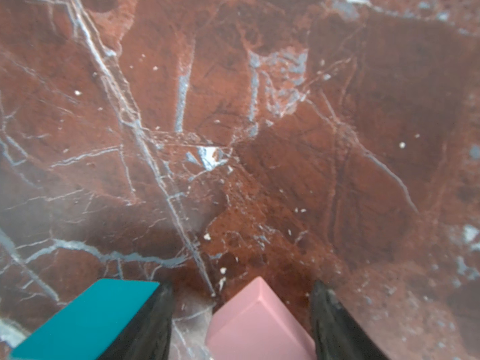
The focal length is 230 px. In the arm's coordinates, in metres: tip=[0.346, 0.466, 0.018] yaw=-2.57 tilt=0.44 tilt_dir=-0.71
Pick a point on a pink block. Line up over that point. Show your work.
Pink block: at (254, 328)
Going straight down, the gripper lands at: (236, 290)
Gap right in the picture ≈ 0.007 m
Gap up in the picture ≈ -0.007 m
Picture right, in the arm's axes = (cos(yaw), sin(yaw)) = (cos(-2.57), sin(-2.57)) = (-0.841, -0.541)
Picture up, in the arm's axes = (-sin(yaw), cos(yaw)) = (0.541, -0.841)
Move = gap right × picture right + gap up × picture up = 0.007 × (-0.841, -0.541) + (-0.007) × (0.541, -0.841) = (-0.010, 0.002) m
Goal = tip + move = (0.346, 0.466) + (-0.010, 0.002) = (0.336, 0.468) m
Distance to move = √((-0.010)² + 0.002²) = 0.010 m
Lined up before the move (within 0.02 m)? 0.010 < 0.02, so yes
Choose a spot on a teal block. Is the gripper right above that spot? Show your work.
Teal block: at (83, 330)
Going straight down, the gripper lands at: (236, 290)
Gap right in the picture ≈ -0.049 m
Gap up in the picture ≈ -0.003 m
Picture right, in the arm's axes = (cos(yaw), sin(yaw)) = (cos(-2.57), sin(-2.57)) = (-0.841, -0.541)
Picture up, in the arm's axes = (-sin(yaw), cos(yaw)) = (0.541, -0.841)
Move = gap right × picture right + gap up × picture up = -0.049 × (-0.841, -0.541) + (-0.003) × (0.541, -0.841) = (0.040, 0.029) m
Goal = tip + move = (0.346, 0.466) + (0.040, 0.029) = (0.386, 0.495) m
Distance to move = √(0.040² + 0.029²) = 0.049 m
Lined up (within 0.02 m)? 0.049 ≥ 0.02, so no
